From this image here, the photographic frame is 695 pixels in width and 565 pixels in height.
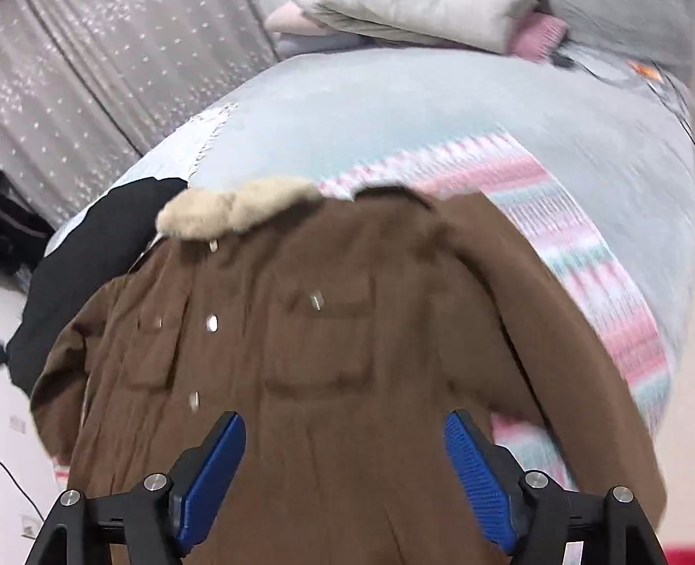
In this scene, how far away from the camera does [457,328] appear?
274 millimetres

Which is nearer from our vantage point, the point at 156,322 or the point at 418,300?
the point at 418,300

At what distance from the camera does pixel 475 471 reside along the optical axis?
3.13 inches

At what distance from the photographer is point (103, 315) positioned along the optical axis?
45.6 cm

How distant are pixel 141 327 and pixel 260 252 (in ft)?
0.707

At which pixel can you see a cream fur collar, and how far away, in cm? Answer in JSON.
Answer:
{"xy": [234, 210], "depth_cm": 41.6}

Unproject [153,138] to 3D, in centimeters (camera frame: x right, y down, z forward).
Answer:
(-129.7, -102.9, 181.5)

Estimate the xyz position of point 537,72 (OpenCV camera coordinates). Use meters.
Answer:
(0.508, -0.595, 0.654)

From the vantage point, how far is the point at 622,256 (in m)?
0.301

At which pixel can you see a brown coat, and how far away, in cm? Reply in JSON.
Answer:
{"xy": [335, 359], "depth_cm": 30.9}

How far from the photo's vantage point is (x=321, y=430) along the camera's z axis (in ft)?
0.880

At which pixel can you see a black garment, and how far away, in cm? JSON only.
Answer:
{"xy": [95, 253], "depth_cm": 54.9}

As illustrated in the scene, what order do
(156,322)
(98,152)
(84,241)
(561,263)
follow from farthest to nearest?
(98,152) → (84,241) → (156,322) → (561,263)

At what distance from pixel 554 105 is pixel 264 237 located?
64.0 cm

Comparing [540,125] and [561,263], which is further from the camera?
[540,125]

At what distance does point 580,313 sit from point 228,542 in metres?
0.387

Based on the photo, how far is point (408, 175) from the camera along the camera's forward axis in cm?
46.1

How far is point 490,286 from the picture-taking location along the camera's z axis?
0.268 m

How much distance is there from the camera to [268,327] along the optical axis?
35.5 centimetres

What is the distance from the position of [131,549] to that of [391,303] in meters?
0.301
